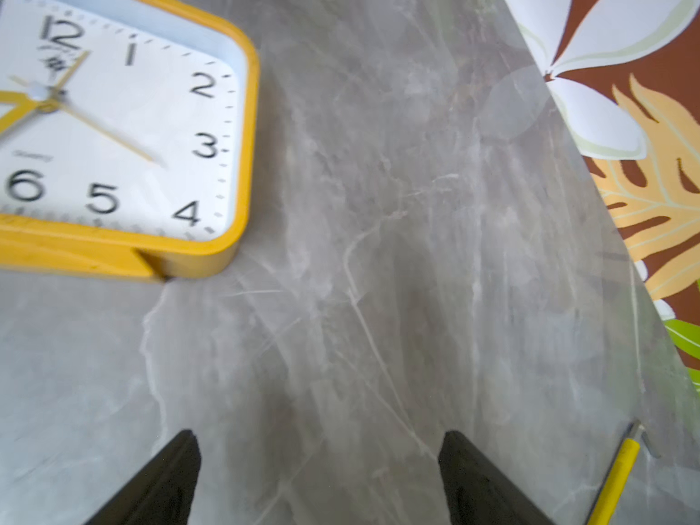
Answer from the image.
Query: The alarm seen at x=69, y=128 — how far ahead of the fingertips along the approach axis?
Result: ~59 mm
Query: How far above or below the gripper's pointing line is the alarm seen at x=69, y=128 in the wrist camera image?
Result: 82 mm up
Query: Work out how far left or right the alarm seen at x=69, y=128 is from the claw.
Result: 92 mm left
